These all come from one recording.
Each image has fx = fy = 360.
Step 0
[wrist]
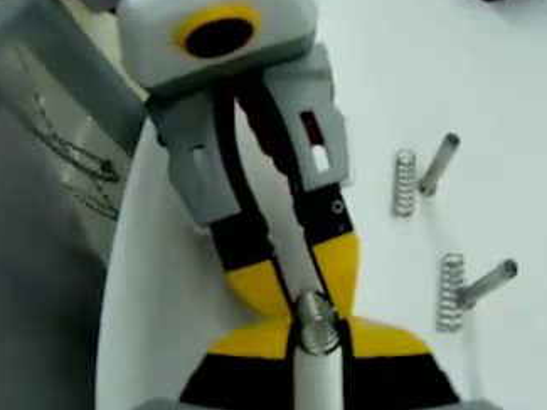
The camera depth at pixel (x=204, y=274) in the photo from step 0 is 0.223 m.
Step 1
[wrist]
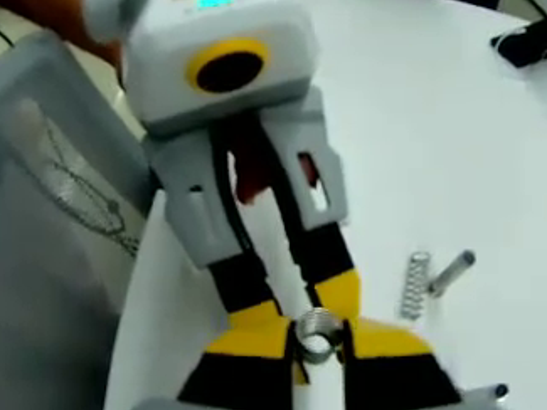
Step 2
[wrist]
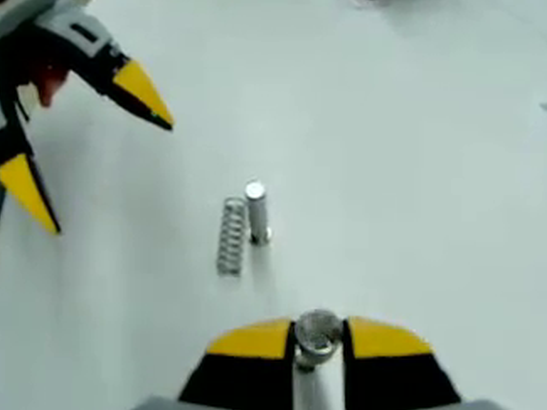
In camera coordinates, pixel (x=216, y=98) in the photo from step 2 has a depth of 0.318 m.
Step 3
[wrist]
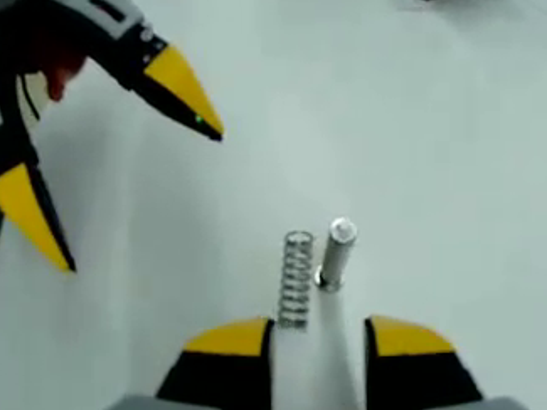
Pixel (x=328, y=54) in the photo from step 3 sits 0.304 m from the camera.
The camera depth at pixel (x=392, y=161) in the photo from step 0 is 0.263 m.
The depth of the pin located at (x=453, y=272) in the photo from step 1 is 0.211 m.
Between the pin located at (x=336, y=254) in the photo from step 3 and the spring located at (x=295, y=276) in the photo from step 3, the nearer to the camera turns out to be the pin.
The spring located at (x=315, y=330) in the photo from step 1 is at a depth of 0.124 m.
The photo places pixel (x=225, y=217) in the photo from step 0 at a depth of 0.148 m.
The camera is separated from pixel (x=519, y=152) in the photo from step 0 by 0.264 m.
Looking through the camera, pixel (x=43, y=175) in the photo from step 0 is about 0.255 m away.
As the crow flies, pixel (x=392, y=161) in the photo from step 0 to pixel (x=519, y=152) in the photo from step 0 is 0.130 m.
